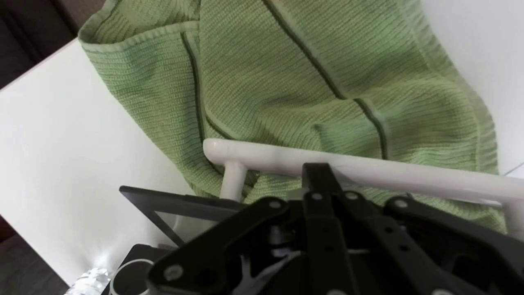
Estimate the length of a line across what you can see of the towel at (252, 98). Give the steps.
True size: about 26.1 cm
Edge pixels: (116, 98), (479, 98)
Apparent size = 479 - 116 = 363 px
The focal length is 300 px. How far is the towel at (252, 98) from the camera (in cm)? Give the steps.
Depth = focal length * true size / apparent size = 300 * 26.1 / 363 = 21.6 cm
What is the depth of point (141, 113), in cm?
23.9
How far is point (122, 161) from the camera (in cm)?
31.2
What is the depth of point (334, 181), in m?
0.144
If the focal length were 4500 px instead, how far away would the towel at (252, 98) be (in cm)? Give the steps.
Depth = focal length * true size / apparent size = 4500 * 26.1 / 363 = 323.6 cm
